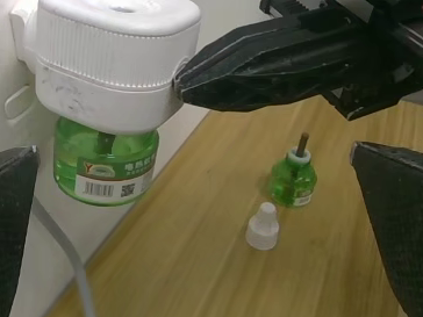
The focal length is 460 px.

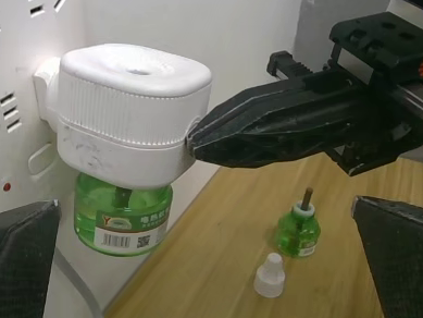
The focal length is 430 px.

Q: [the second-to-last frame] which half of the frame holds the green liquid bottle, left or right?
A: Left.
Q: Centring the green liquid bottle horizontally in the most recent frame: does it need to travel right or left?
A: Right.
